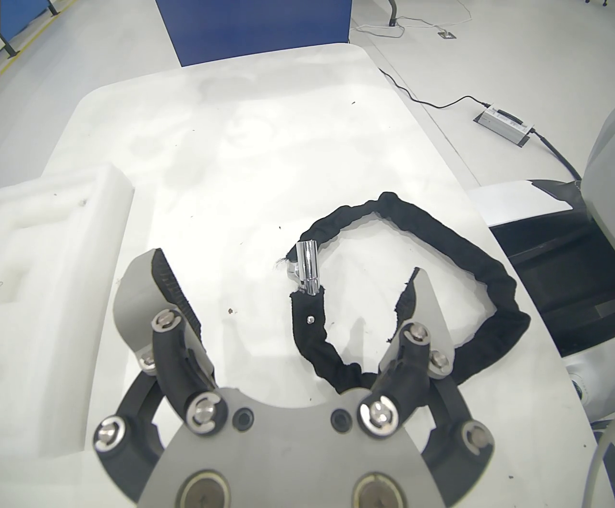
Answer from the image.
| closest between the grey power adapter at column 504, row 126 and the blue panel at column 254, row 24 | the blue panel |
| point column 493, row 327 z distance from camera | 18.6cm |
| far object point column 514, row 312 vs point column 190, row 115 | point column 190, row 115 |
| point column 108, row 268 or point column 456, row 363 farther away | point column 108, row 268 |
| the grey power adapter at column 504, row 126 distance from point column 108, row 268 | 174.1cm |
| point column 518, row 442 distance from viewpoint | 15.8cm |
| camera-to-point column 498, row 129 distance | 116.1cm |
